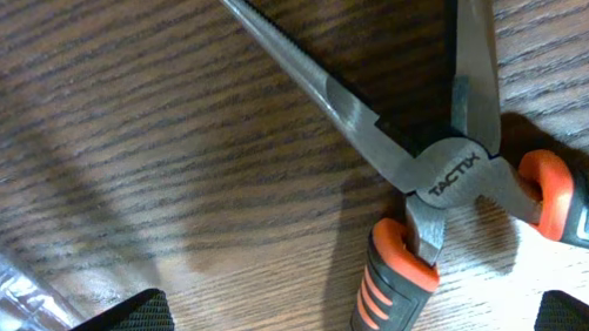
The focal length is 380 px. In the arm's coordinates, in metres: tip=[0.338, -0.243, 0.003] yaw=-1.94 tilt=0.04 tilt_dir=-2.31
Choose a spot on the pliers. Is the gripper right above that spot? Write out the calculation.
Pliers: pixel (452, 174)
Where the gripper would land: (350, 309)
Offset right in the image ≈ 0.019 m
Offset up in the image ≈ 0.039 m
Image right, in the arm's axes = (cos(yaw), sin(yaw)) = (cos(-1.94), sin(-1.94)) = (-0.361, -0.933)
Image up, in the arm's axes = (-sin(yaw), cos(yaw)) = (0.933, -0.361)
Move = offset right × image right + offset up × image up = 0.019 × (-0.361, -0.933) + 0.039 × (0.933, -0.361) = (0.030, -0.032) m
New position = tip + move = (0.338, -0.243) + (0.030, -0.032) = (0.368, -0.275) m
Distance to move = √(0.030² + (-0.032)²) = 0.044 m
Lined up (within 0.02 m)? 0.044 ≥ 0.02, so no
